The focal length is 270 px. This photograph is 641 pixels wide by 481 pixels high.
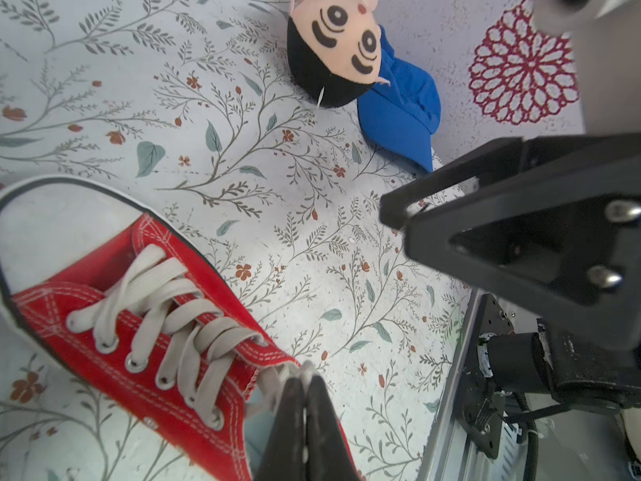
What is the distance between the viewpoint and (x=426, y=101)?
47.3 centimetres

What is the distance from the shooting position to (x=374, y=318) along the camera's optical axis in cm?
28.1

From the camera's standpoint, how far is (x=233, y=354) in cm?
12.8

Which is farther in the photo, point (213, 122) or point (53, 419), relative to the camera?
point (213, 122)

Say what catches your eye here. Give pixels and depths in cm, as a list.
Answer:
- shoe [82,316]: 11.9 cm

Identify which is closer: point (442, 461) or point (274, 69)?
point (442, 461)

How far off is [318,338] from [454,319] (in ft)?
0.730

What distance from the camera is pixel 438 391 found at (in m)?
0.305

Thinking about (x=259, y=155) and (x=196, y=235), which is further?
(x=259, y=155)

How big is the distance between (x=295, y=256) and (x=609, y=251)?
0.649 feet

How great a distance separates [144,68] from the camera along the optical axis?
8.94 inches

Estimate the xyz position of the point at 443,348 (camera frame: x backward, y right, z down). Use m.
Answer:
(-0.332, 0.148, 0.122)

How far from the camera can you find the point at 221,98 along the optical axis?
0.263 meters

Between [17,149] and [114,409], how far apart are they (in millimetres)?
160

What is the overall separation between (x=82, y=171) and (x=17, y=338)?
0.100m

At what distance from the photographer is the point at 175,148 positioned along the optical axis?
0.716ft

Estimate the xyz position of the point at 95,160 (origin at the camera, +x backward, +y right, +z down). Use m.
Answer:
(-0.182, -0.157, -0.052)

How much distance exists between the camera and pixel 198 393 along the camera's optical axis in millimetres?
120
